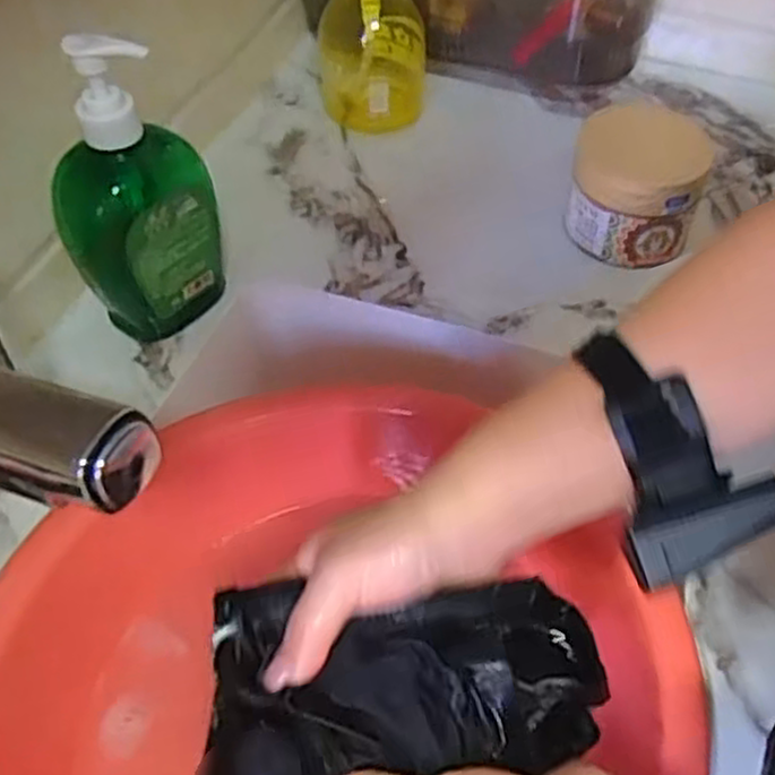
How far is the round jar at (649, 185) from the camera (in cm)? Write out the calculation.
Opposite edges: (640, 99), (640, 270)
Physical size ≈ 12.5 cm
Apparent size = 270 - 99 = 171 px
Focal length ≈ 820 px
Depth = focal length × physical size / apparent size = 820 × 12.5 / 171 = 59.9 cm
